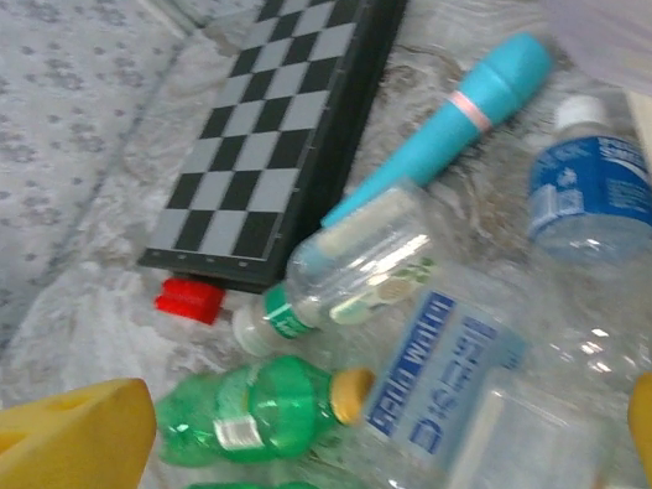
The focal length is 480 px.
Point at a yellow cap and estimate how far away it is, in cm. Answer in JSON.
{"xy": [350, 395], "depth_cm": 27.4}
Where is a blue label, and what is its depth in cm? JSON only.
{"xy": [448, 378], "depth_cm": 23.7}
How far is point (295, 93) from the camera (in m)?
0.44
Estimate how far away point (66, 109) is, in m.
0.65
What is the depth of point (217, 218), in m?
0.42
